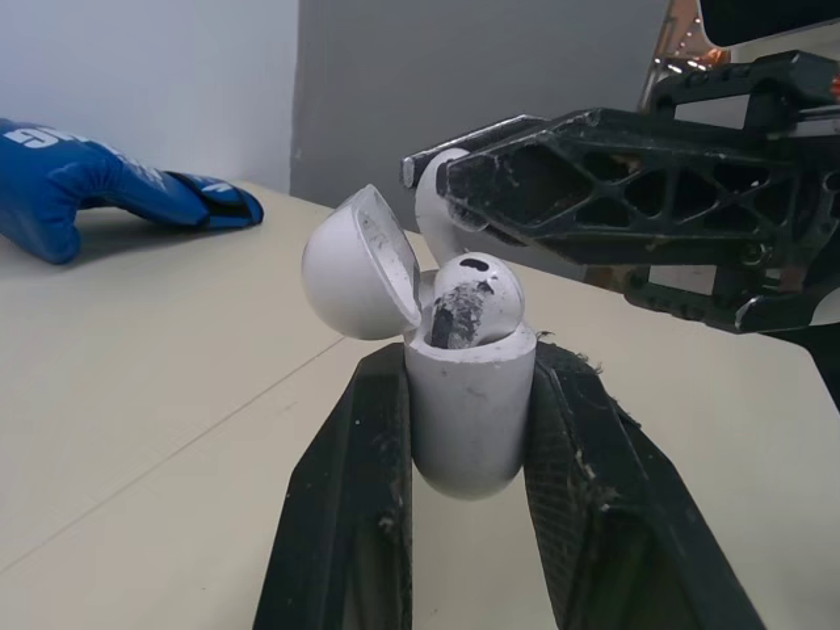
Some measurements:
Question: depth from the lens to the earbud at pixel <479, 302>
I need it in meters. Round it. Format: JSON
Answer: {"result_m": 0.08}

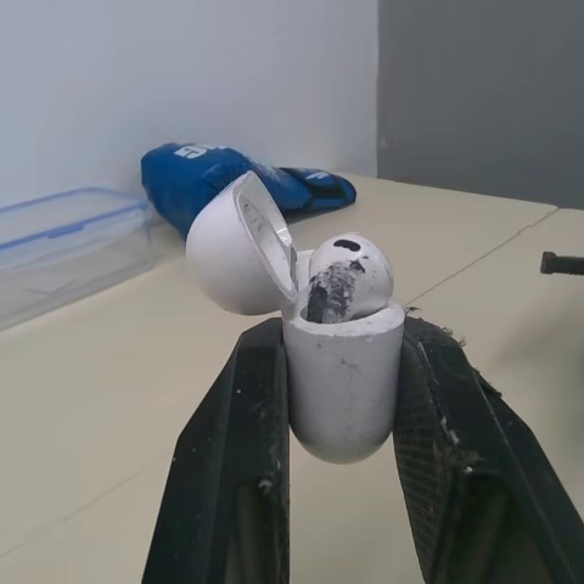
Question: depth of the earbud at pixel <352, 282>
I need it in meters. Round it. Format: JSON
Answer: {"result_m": 0.07}

